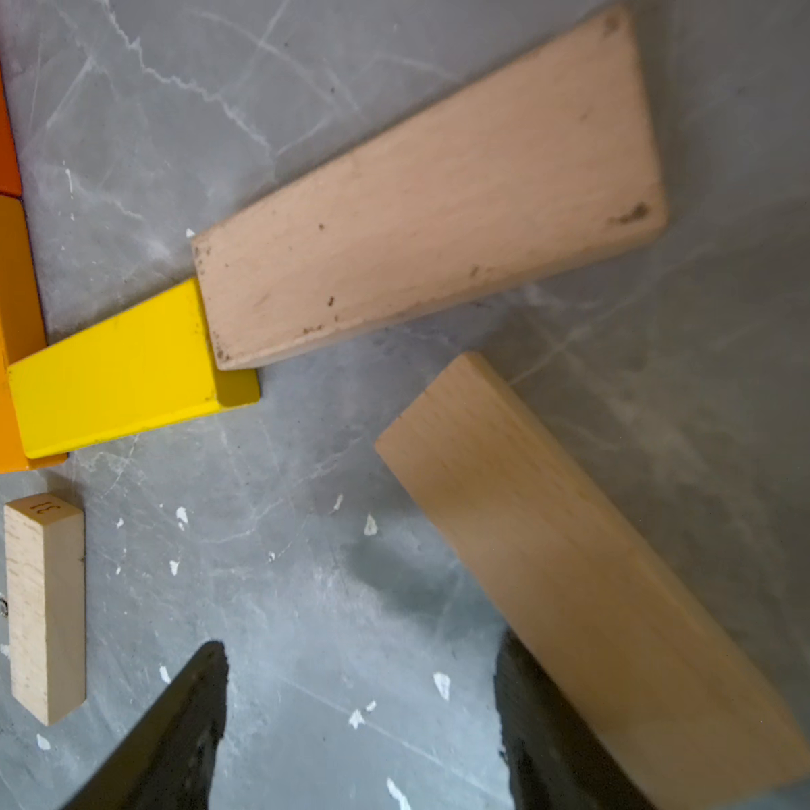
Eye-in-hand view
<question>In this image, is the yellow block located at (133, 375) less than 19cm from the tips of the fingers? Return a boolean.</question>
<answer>true</answer>
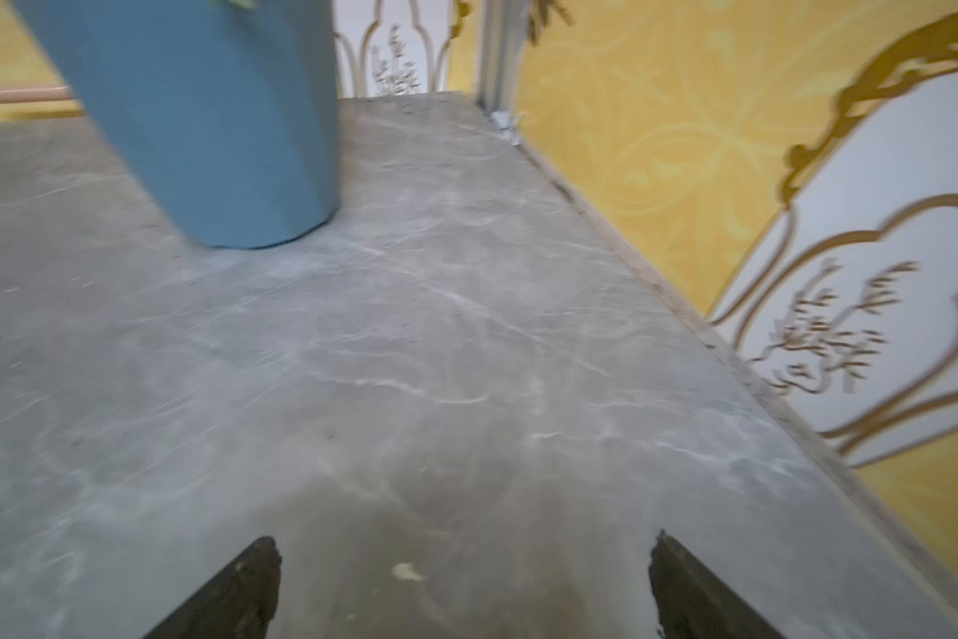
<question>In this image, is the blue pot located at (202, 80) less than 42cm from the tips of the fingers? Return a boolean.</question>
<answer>true</answer>
